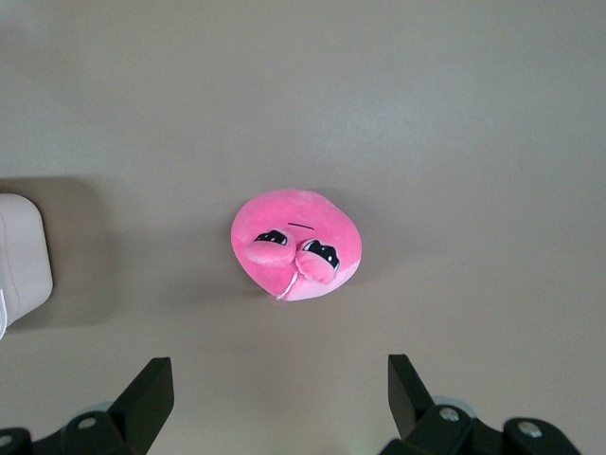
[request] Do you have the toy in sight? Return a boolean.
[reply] True
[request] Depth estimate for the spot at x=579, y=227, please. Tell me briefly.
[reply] Depth: 0.582 m.
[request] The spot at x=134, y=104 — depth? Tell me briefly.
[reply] 0.576 m from the camera.
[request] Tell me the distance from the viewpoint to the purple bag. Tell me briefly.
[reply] No purple bag in view, so I can't say.
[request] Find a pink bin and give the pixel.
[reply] No pink bin in view, so I can't say.
